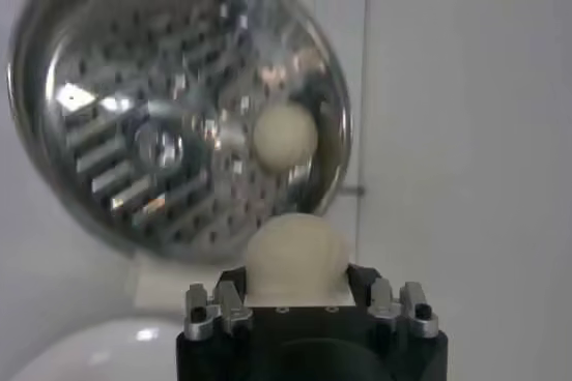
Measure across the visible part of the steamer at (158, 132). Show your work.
Physical span: about 28.7 cm
Opposite edges: (19, 132), (350, 132)
Span in the image = 350 - 19 = 331 px
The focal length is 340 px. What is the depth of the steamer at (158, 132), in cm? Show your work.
Distance from the camera = focal length * physical span / span in the image = 340 * 28.7 / 331 = 29.5 cm
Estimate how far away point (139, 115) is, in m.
0.34
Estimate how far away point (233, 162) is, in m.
0.38
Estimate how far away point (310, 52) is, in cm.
37.8
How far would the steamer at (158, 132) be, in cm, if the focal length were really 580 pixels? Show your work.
Distance from the camera = focal length * physical span / span in the image = 580 * 28.7 / 331 = 50.3 cm
